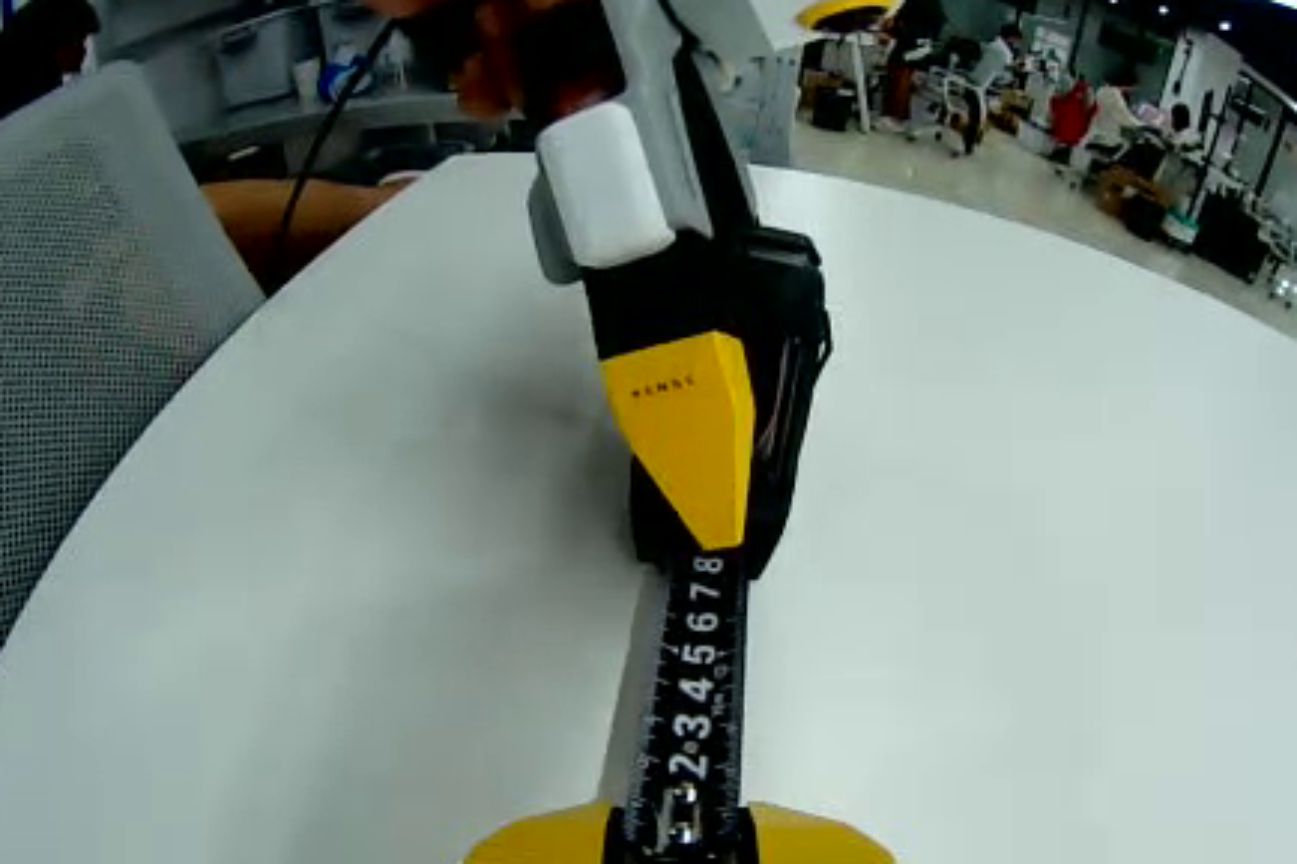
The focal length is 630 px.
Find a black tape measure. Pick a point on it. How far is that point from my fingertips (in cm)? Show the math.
Where the fingertips would meet: at (707, 799), depth: about 12.5 cm
Black tape measure: at (682, 808), depth: about 11.9 cm
Ahead = object depth - fingertip depth = 11.9 - 12.5 = -0.6 cm
Right of the fingertips: about -0.5 cm
Down from the fingertips: about -0.1 cm
Total distance = sqrt(ahead^2 + right^2 + down^2) = sqrt((-0.6)^2 + (-0.5)^2 + (-0.1)^2) = 0.8 cm
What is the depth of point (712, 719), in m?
0.14
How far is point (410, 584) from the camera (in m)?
0.18
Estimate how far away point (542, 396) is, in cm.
24.5
